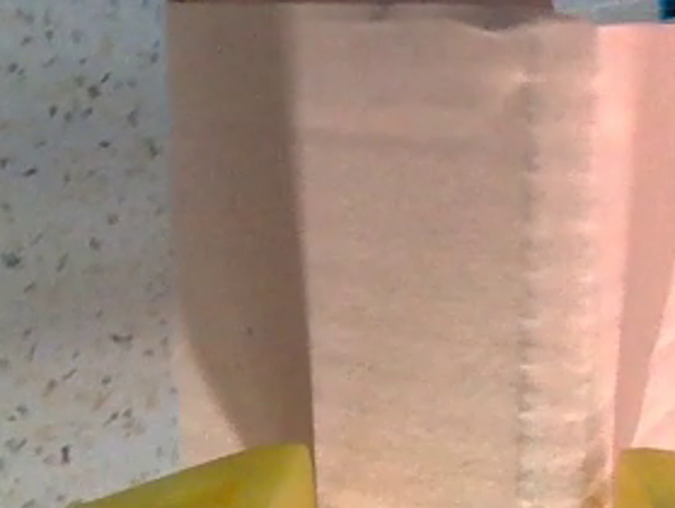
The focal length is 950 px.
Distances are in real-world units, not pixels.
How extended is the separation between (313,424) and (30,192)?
4.85 inches

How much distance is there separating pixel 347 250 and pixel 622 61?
1.17 inches

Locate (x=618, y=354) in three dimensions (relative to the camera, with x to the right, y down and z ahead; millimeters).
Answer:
(27, 10, 89)

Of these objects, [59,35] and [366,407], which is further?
[59,35]

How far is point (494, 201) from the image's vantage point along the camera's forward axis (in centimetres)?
7.8

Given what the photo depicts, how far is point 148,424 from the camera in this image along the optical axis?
22.5 cm

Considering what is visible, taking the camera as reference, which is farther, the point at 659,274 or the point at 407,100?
the point at 659,274

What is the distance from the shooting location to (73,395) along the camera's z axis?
207 mm

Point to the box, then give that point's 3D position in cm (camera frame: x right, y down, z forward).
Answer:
(427,223), at (0.8, -0.3, 8.1)

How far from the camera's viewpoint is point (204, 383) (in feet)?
0.351

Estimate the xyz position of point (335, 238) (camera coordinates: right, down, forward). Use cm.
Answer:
(0.0, -0.2, 8.6)

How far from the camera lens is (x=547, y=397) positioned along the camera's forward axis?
0.080m

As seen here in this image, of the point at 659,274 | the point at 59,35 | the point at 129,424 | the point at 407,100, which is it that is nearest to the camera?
the point at 407,100

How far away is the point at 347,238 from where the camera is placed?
86mm

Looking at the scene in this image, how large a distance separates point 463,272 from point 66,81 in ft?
0.473

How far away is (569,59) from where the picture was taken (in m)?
0.073

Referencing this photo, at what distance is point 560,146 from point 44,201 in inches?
5.76

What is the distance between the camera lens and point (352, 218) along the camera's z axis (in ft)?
0.279
